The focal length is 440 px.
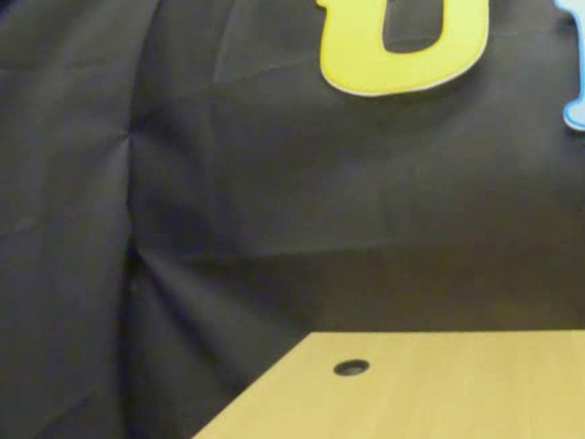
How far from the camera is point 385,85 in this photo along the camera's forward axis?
76.3 centimetres

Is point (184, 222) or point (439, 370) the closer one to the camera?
point (439, 370)

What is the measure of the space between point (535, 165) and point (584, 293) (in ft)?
0.896

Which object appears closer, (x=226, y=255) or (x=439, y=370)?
(x=439, y=370)

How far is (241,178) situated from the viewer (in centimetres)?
92.5

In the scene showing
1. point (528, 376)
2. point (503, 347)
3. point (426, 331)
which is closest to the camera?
point (528, 376)

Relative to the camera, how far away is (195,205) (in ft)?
3.259

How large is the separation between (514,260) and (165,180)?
81.8 centimetres

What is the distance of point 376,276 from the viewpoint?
0.787 m

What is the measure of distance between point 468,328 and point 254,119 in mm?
650

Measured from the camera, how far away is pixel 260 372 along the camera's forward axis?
0.949 meters

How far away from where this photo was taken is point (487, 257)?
683 millimetres

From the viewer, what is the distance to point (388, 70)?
762 millimetres

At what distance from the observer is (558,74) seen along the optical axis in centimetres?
61.5

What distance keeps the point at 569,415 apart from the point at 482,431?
109 millimetres

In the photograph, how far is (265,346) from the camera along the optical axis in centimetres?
93.2

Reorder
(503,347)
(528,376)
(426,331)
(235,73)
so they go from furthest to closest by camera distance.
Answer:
(235,73) → (426,331) → (503,347) → (528,376)

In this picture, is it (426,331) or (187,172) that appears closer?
(426,331)

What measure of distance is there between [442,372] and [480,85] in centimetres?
55.1

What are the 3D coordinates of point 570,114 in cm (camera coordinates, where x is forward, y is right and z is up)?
(59.4, 42.3, 22.4)

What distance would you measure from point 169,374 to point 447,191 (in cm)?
88.1

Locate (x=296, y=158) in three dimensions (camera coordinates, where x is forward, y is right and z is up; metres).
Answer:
(0.857, 0.001, 0.133)

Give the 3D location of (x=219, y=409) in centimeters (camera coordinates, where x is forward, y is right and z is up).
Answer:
(102.8, -23.1, -51.3)
